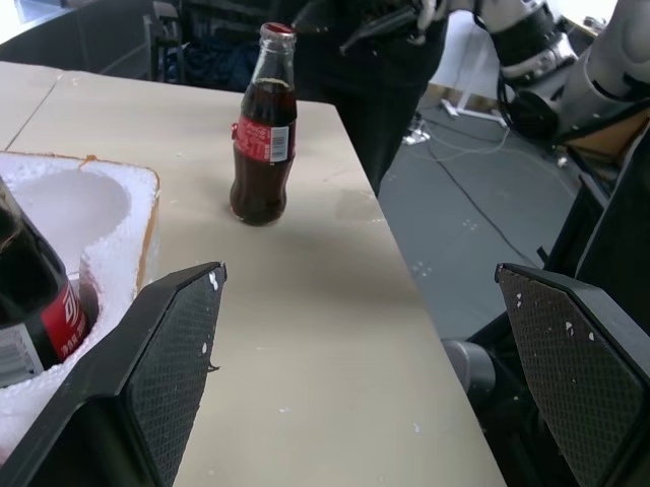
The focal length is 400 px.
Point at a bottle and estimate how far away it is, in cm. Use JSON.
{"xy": [265, 131], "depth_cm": 34.0}
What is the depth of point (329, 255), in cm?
38.9
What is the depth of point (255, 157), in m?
0.354
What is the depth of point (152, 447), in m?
0.062
